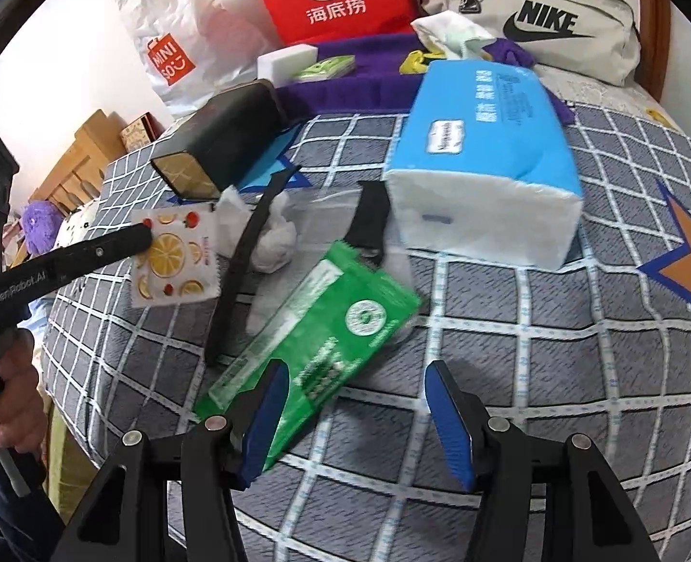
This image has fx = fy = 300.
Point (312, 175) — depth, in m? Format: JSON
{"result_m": 0.220}
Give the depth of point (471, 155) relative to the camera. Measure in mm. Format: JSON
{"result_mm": 107}
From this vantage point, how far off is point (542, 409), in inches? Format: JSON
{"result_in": 3.7}
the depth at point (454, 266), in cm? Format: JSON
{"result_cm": 14.5}
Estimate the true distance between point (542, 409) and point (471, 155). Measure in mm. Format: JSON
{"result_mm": 110}
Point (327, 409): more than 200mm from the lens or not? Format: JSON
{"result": false}
